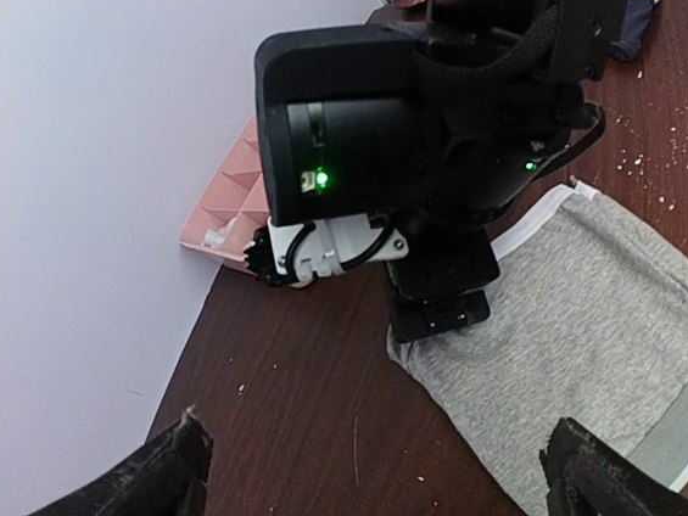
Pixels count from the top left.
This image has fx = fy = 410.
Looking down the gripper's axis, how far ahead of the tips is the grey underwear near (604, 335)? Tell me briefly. About 11.7 centimetres.
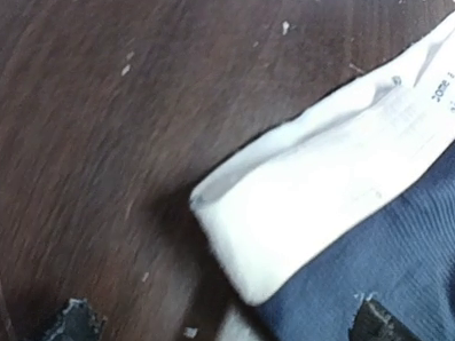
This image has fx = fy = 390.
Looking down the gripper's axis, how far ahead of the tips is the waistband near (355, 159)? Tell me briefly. About 5.1 centimetres.
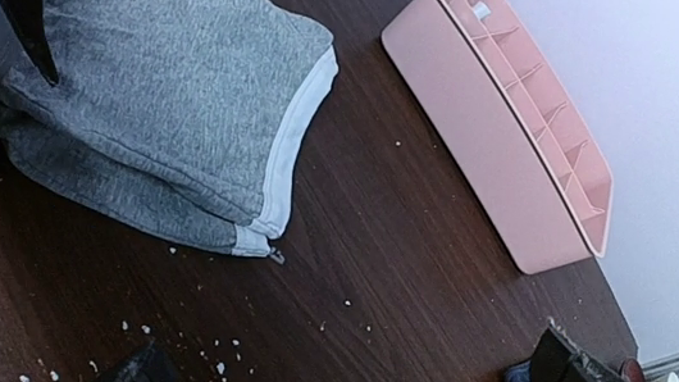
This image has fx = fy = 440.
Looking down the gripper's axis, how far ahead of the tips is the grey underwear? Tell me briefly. About 14.6 centimetres.
